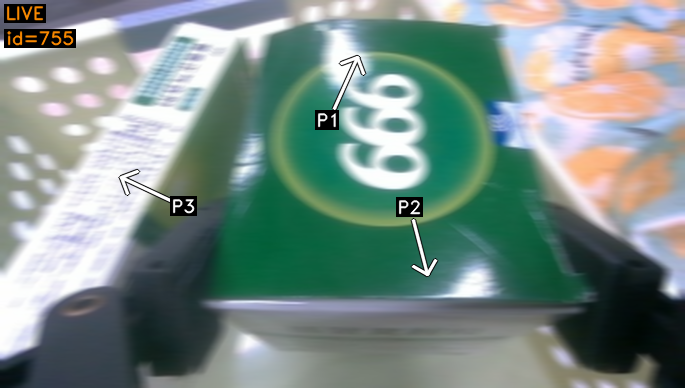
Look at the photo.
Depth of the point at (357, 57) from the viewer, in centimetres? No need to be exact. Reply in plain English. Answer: Close to 9 cm.
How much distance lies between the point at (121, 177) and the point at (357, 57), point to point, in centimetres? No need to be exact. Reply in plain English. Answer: Around 8 cm, point to point.
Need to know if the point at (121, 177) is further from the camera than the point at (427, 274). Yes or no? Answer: yes
